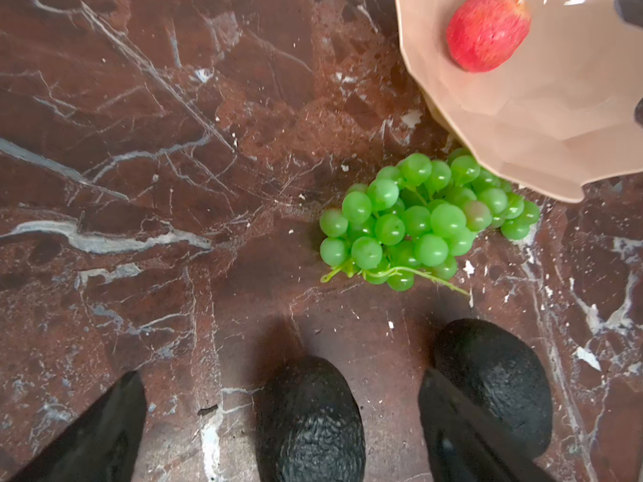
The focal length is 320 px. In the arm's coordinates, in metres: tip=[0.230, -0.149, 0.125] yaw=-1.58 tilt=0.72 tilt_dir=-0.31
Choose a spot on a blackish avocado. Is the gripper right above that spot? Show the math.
Blackish avocado: pixel (309, 417)
Where the gripper would land: (231, 333)
Offset right in the picture ~ 0.033 m
Offset up in the picture ~ -0.031 m
Picture right, in the arm's axes = (cos(yaw), sin(yaw)) = (cos(-1.58), sin(-1.58)) = (-0.009, -1.000)
Picture up, in the arm's axes = (-sin(yaw), cos(yaw)) = (1.000, -0.009)
Move = offset right * picture right + offset up * picture up = 0.033 * (-0.009, -1.000) + (-0.031) * (1.000, -0.009) = (-0.031, -0.033) m
Target = tip + move = (0.230, -0.149) + (-0.031, -0.033) = (0.199, -0.182) m
Distance to move = sqrt((-0.031)**2 + (-0.033)**2) = 0.045 m
Lined up (within 0.02 m)? 0.045 >= 0.02, so no
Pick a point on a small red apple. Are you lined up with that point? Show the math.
Small red apple: pixel (492, 21)
Where the gripper would land: (231, 333)
Offset right in the picture ~ 0.185 m
Offset up in the picture ~ 0.212 m
Picture right, in the arm's axes = (cos(yaw), sin(yaw)) = (cos(-1.58), sin(-1.58)) = (-0.009, -1.000)
Picture up, in the arm's axes = (-sin(yaw), cos(yaw)) = (1.000, -0.009)
Move = offset right * picture right + offset up * picture up = 0.185 * (-0.009, -1.000) + 0.212 * (1.000, -0.009) = (0.210, -0.187) m
Target = tip + move = (0.230, -0.149) + (0.210, -0.187) = (0.440, -0.336) m
Distance to move = sqrt(0.210**2 + (-0.187)**2) = 0.281 m
Lined up (within 0.02 m)? 0.281 >= 0.02, so no
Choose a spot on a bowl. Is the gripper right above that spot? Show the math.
Bowl: pixel (542, 118)
Where the gripper would land: (231, 333)
Offset right in the picture ~ 0.269 m
Offset up in the picture ~ 0.164 m
Picture right, in the arm's axes = (cos(yaw), sin(yaw)) = (cos(-1.58), sin(-1.58)) = (-0.009, -1.000)
Picture up, in the arm's axes = (-sin(yaw), cos(yaw)) = (1.000, -0.009)
Move = offset right * picture right + offset up * picture up = 0.269 * (-0.009, -1.000) + 0.164 * (1.000, -0.009) = (0.162, -0.270) m
Target = tip + move = (0.230, -0.149) + (0.162, -0.270) = (0.392, -0.419) m
Distance to move = sqrt(0.162**2 + (-0.270)**2) = 0.315 m
Lined up (within 0.02 m)? 0.315 >= 0.02, so no
